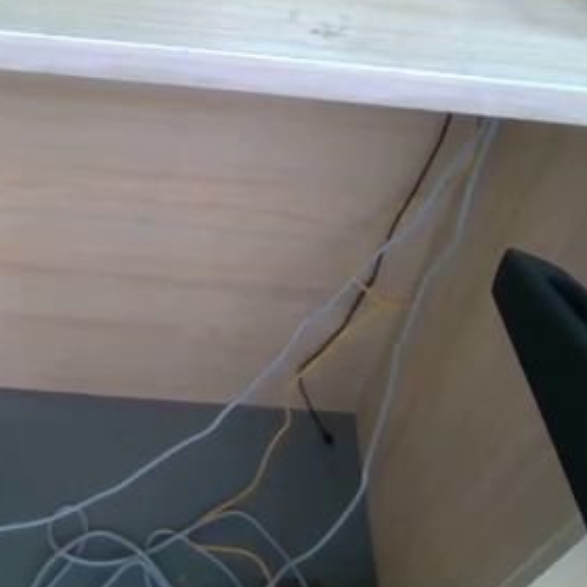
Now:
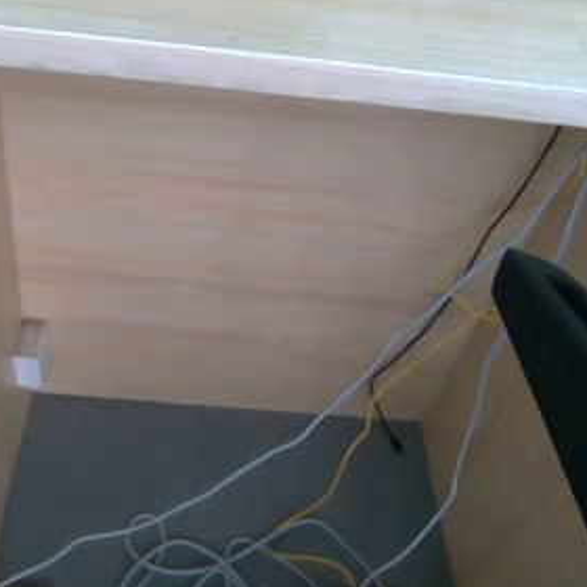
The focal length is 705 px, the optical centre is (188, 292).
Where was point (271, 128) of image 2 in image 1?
[165, 117]
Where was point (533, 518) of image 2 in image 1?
[437, 508]
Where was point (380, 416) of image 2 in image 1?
[309, 407]
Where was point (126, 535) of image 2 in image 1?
[46, 526]
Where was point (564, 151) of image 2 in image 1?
[455, 139]
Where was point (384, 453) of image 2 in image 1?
[314, 446]
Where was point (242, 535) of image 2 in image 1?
[164, 526]
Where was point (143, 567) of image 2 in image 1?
[62, 558]
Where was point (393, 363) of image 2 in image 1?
[318, 355]
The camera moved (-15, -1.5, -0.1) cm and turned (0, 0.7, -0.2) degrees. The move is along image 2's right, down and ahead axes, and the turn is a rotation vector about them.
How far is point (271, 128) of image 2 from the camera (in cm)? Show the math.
Same point in image 1: (165, 117)
Lens distortion: small
Without the rotation = (165, 117) rotated by (0, -0.7, 0.2) degrees = (157, 117)
Shift in x = 157 - 271 = -114 px
Pixels from centre = 157 - 188 = -31 px
Depth = (focal length * move right - pixels from centre * move ahead) / shift = (705 * (-15) - (-31) * (-0.1)) / (-114) = (-10575 - 3.1) / (-114) = -10578.1 / (-114) = 92.8 cm
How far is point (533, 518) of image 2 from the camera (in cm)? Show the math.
Same point in image 1: (437, 508)
Lens distortion: small
Without the rotation = (437, 508) rotated by (0, -0.7, 0.2) degrees = (427, 508)
Shift in x = 427 - 533 = -106 px
Pixels from centre = 427 - 188 = 239 px
Depth = (focal length * move right - pixels from centre * move ahead) / shift = (705 * (-15) - 239 * (-0.1)) / (-106) = (-10575 - (-23.9)) / (-106) = -10551.1 / (-106) = 99.5 cm
